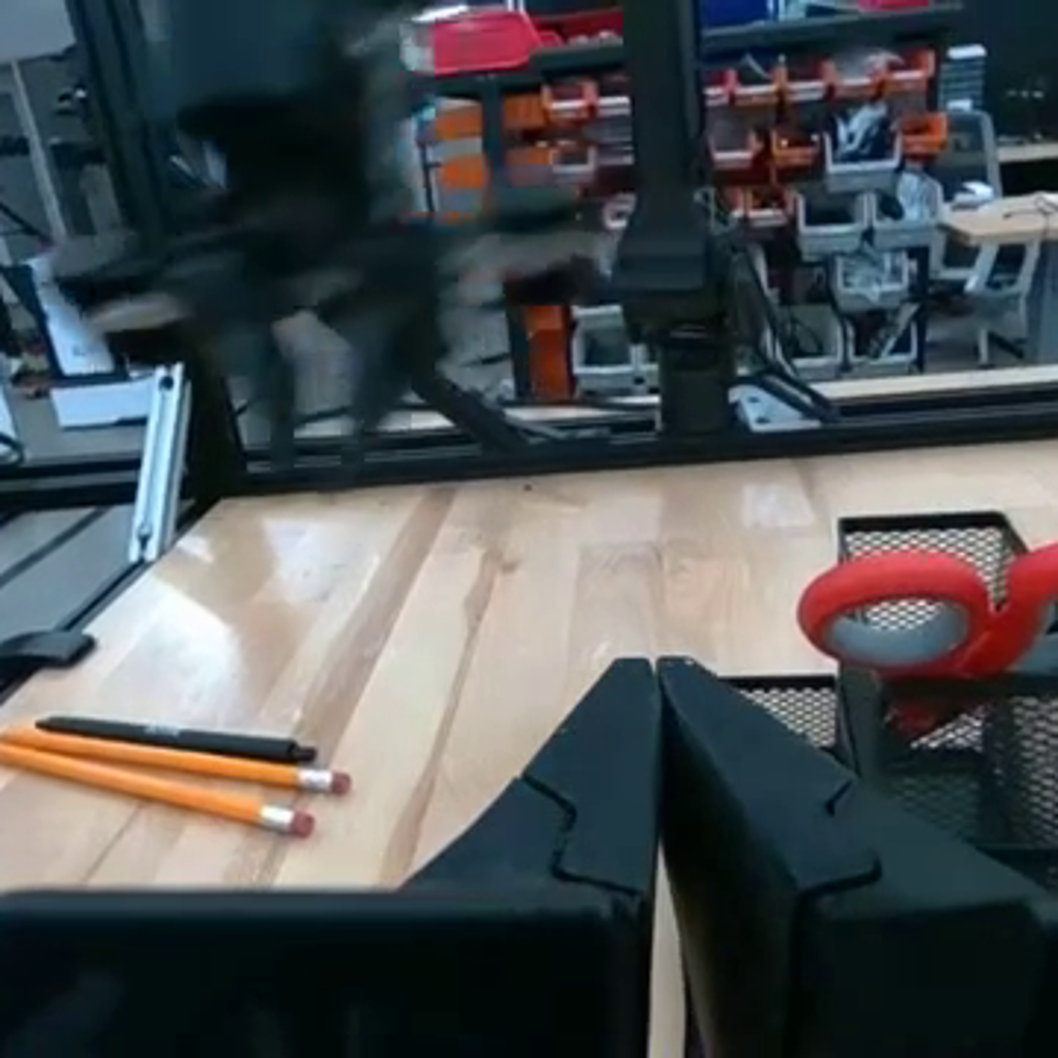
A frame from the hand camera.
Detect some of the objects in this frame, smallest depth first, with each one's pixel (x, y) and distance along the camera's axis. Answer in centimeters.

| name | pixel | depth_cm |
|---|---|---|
| black pen | [280, 750] | 39.2 |
| orange storage bin | [924, 136] | 202.8 |

